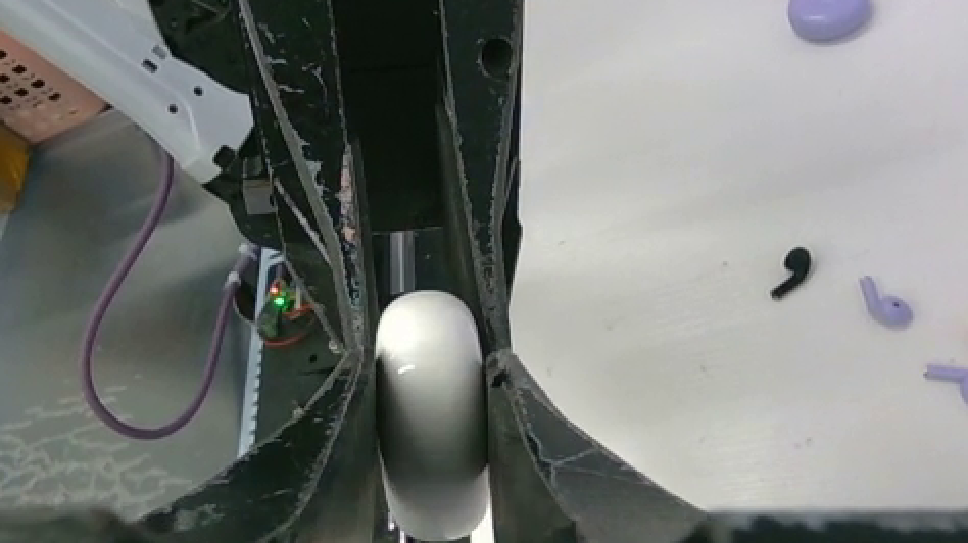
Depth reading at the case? 13.8 cm
